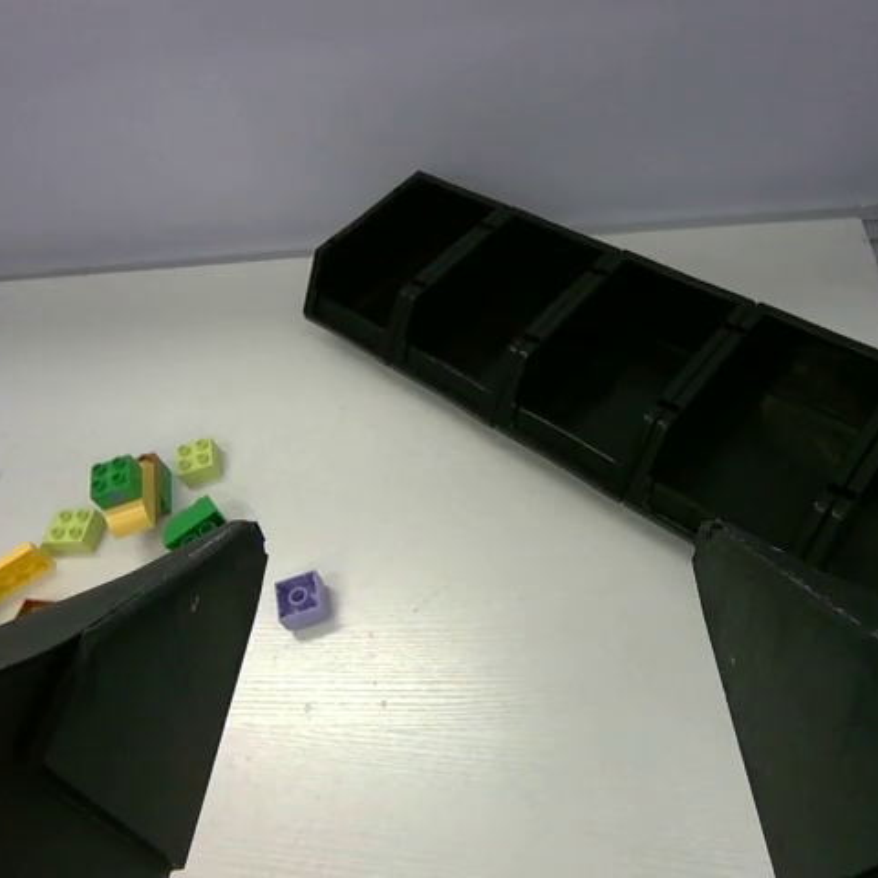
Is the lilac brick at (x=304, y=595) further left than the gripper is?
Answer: Yes
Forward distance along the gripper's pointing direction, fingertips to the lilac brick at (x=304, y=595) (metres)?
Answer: 0.17 metres
